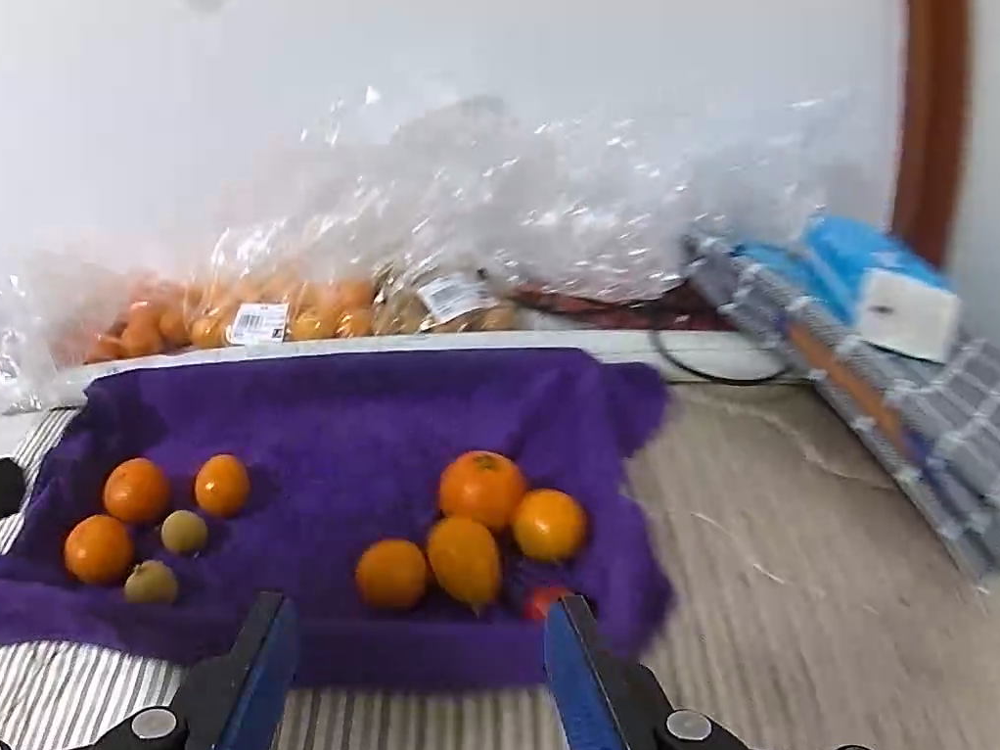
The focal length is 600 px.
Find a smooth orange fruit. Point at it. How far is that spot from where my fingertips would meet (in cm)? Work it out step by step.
Where the fingertips would meet: pixel (426, 620), depth ≈ 12.9 cm
Smooth orange fruit: pixel (482, 484), depth ≈ 28.8 cm
Ahead = object depth − fingertip depth = 28.8 − 12.9 = 15.9 cm
Right of the fingertips ≈ 2.8 cm
Down from the fingertips ≈ -2.2 cm
Distance = √(ahead² + right² + down²) = √(15.9² + 2.8² + (-2.2)²) = 16.3 cm
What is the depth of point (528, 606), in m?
0.258
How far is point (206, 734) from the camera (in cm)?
7.4
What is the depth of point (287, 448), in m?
0.378
